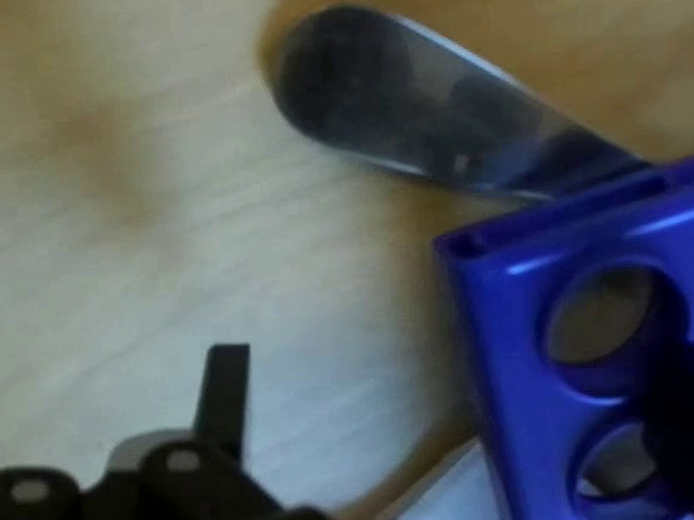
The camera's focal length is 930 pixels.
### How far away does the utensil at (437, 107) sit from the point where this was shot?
6.4 inches

